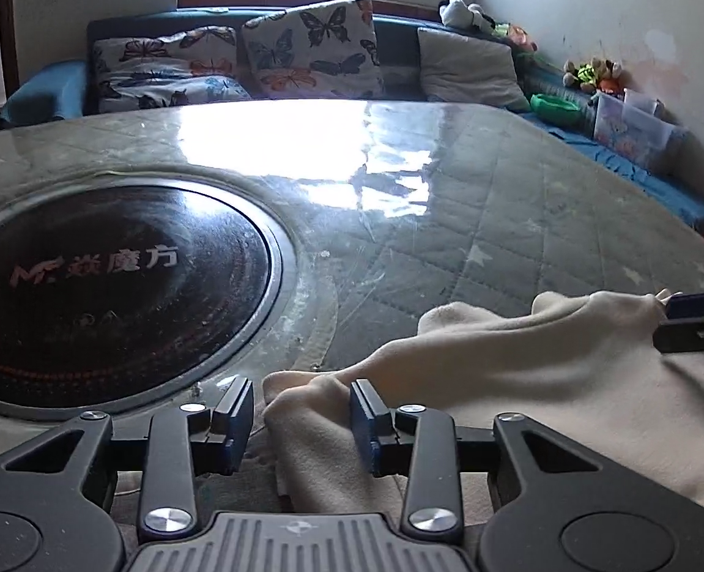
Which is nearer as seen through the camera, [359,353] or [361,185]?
[359,353]

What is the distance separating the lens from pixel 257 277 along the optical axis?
0.858 ft

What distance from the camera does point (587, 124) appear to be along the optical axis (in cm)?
191.6

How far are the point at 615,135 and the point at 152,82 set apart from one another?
6.512 feet

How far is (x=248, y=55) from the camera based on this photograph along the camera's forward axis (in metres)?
1.719

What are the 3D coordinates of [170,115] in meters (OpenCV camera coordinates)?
(-0.211, -0.204, 0.482)

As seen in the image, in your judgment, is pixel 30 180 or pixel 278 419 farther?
pixel 30 180

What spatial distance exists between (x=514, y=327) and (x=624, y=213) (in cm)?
32.7

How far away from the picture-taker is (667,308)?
23.7 cm

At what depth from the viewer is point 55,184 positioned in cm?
32.5

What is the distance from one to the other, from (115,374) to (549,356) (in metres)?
0.204

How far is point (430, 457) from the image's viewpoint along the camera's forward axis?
0.088 meters

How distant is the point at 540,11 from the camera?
2204 millimetres

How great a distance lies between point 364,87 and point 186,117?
1.607m

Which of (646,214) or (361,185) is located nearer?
(361,185)

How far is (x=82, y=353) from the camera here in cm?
19.4

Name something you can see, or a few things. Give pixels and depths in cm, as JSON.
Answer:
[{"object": "round black induction hob", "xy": [103, 290], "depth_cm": 23.3}, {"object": "cream fleece garment", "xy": [544, 400], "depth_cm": 18.2}]

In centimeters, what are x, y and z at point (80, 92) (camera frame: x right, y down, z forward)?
(-93.9, -68.8, 128.7)
